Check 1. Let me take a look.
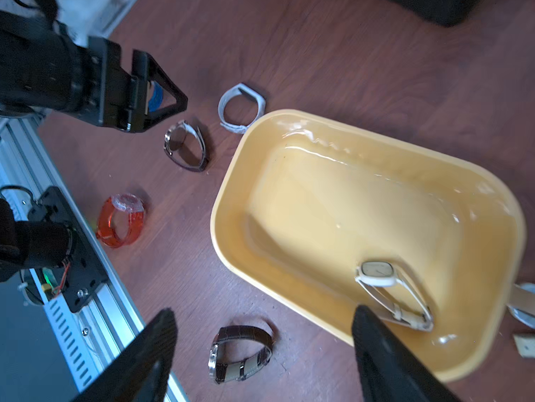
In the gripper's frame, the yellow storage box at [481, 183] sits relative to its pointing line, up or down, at 0.003 meters up.
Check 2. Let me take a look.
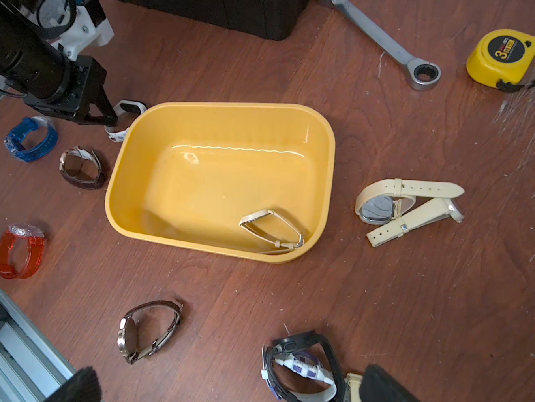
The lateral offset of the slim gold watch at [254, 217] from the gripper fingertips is 0.024 meters to the right.
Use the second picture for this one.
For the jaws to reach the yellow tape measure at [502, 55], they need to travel 0.295 meters to the right, 0.119 meters up and 0.283 meters forward.
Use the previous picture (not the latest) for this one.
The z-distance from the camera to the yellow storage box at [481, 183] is 0.195 meters.
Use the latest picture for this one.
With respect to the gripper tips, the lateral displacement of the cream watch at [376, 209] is 0.150 meters to the right.
